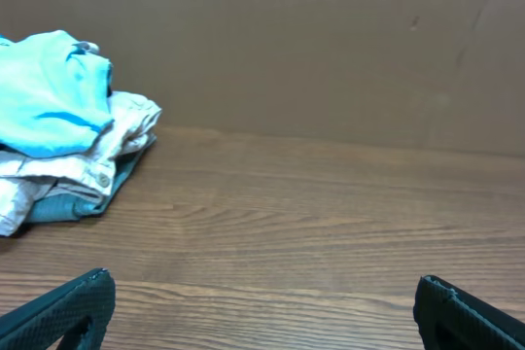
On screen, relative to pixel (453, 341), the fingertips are higher.
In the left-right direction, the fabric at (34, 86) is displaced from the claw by 242 mm left.
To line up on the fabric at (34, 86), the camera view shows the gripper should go up.
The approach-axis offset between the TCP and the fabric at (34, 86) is 261 mm.
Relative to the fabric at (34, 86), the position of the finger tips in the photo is lower.
